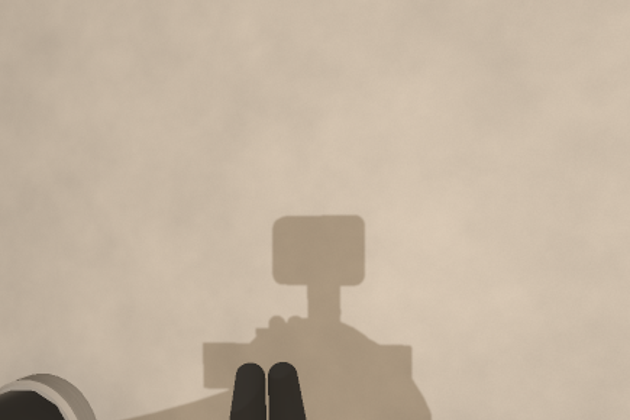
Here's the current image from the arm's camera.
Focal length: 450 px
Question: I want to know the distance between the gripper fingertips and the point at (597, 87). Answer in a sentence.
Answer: Distance is 0.236m.

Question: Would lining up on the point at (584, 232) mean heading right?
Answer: yep

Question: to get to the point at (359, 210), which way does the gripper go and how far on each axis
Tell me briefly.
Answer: 0.057m right, 0.053m up and 0.134m forward in the hand's frame.

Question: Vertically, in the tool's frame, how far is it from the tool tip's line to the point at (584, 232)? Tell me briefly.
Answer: Estimate: 0.043m up.

